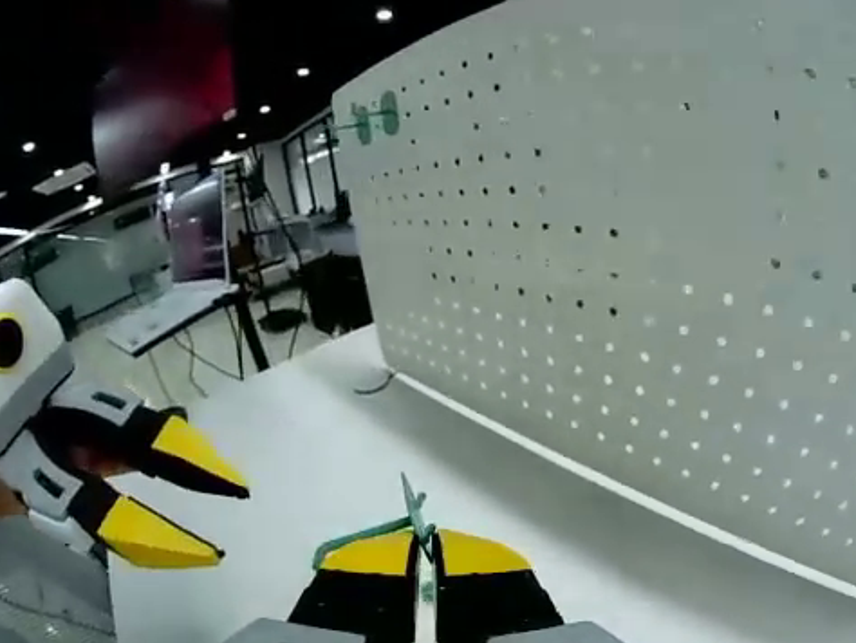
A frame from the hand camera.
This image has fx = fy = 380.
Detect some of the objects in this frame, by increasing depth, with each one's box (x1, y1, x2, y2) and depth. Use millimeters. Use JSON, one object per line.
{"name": "white desk", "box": [105, 280, 238, 358], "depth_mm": 596}
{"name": "computer monitor", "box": [164, 168, 229, 284], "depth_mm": 705}
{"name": "black tripod", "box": [240, 157, 307, 334], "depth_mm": 2681}

